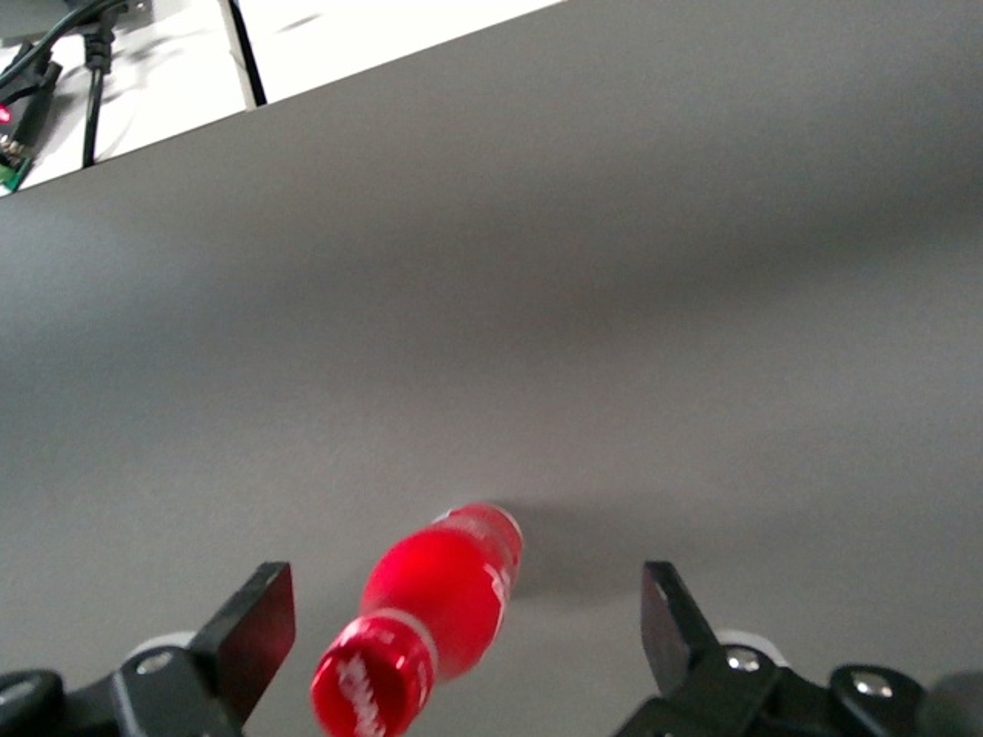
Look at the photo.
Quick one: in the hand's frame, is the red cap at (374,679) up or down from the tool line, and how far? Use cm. 2.1 down
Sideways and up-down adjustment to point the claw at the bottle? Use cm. 1.0 left, 2.2 down
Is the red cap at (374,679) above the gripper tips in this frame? no
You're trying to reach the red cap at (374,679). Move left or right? left
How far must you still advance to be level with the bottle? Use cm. 2.7
